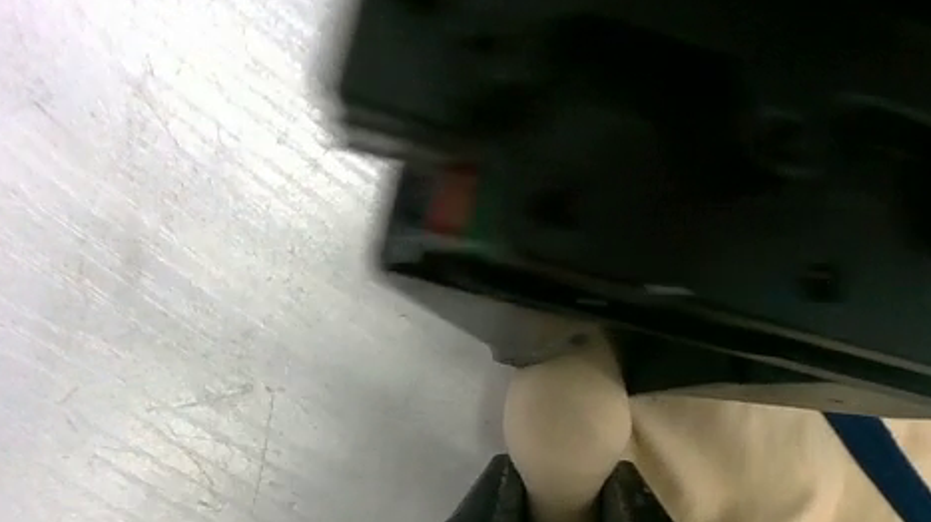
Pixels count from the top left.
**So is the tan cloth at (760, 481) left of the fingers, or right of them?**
right

